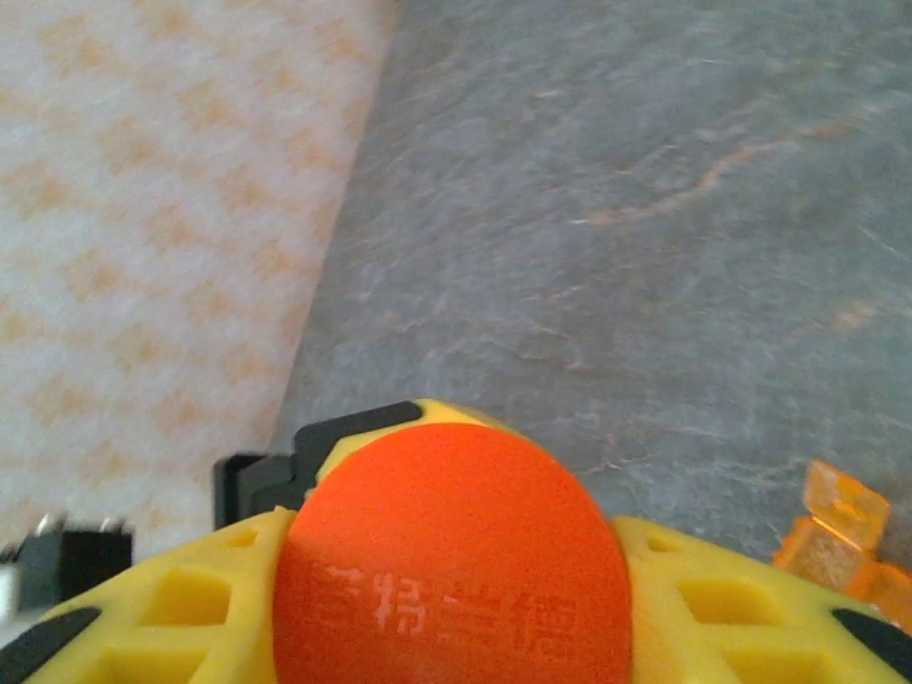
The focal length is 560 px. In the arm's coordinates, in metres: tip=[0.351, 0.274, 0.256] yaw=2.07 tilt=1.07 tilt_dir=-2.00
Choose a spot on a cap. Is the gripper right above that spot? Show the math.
Cap: pixel (452, 556)
Where the gripper would land: (838, 532)
Error right in the image ≈ 0.016 m (measured parallel to the ground, though from here the point appears left of the landing spot)
Error up in the image ≈ -0.001 m
Image right, in the arm's axes = (cos(yaw), sin(yaw)) = (cos(2.07), sin(2.07)) = (-0.479, 0.878)
Image up, in the arm's axes = (-sin(yaw), cos(yaw)) = (-0.878, -0.479)
Move = error right × image right + error up × image up = 0.016 × (-0.479, 0.878) + (-0.001) × (-0.878, -0.479) = (-0.007, 0.015) m
Target = tip + move = (0.351, 0.274) + (-0.007, 0.015) = (0.344, 0.289) m
Length of the move = √((-0.007)² + 0.015²) = 0.017 m
Lined up (within 0.02 m)? 0.017 < 0.02, so yes
